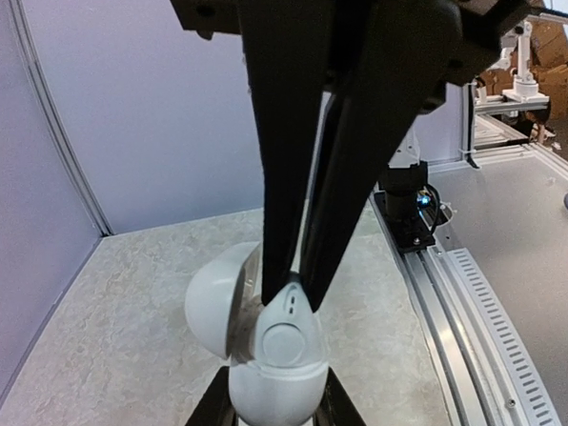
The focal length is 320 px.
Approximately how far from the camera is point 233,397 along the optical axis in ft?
0.229

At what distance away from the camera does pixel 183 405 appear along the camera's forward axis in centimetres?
35.9

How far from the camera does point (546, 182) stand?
586 mm

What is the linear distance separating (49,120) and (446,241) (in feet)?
3.166

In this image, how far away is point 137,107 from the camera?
2.278 feet

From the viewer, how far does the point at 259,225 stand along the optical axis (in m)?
0.692

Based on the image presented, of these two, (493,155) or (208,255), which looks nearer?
(208,255)

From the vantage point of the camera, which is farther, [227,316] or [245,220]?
[245,220]

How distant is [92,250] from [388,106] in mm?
894

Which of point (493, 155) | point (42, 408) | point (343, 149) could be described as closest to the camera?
point (343, 149)

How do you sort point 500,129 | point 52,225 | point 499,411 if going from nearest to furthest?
point 499,411
point 52,225
point 500,129

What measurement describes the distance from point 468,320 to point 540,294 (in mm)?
135

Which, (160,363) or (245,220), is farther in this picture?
(245,220)

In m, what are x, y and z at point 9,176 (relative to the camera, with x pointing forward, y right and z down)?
(0.535, -0.609, -0.082)

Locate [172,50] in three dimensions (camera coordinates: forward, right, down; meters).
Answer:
(0.627, -0.246, -0.360)

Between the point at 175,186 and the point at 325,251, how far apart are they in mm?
793

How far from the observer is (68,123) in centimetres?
70.8

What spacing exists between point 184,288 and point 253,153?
357 mm

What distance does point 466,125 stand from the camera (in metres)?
0.697

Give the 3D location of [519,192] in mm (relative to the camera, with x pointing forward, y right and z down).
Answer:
(582, 518, -44)

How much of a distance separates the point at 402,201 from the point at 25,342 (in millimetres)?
815

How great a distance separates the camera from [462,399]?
0.949 ft

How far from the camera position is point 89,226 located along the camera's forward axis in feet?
2.667
